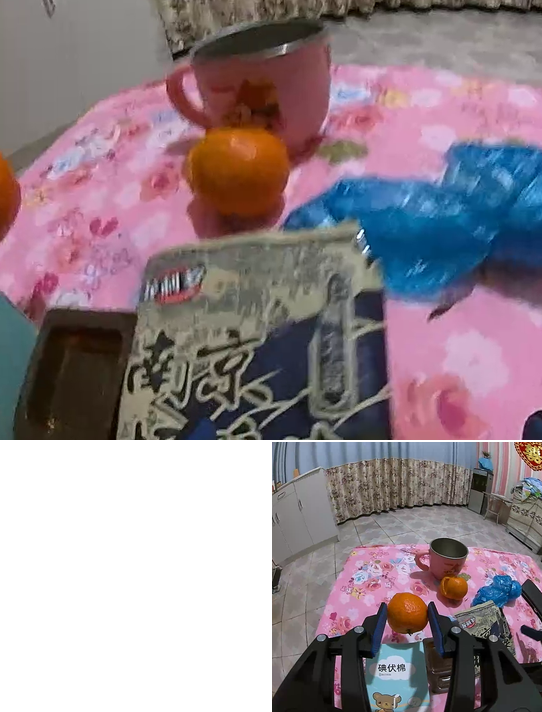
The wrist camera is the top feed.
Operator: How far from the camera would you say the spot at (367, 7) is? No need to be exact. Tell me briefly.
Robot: About 1992 millimetres.
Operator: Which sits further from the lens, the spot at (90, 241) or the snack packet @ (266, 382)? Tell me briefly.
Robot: Looks like the spot at (90, 241).
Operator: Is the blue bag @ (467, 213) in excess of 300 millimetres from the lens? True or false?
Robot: false
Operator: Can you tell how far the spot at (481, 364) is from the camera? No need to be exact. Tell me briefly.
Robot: The spot at (481, 364) sits about 126 millimetres away.
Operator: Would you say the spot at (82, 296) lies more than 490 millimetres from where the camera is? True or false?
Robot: false
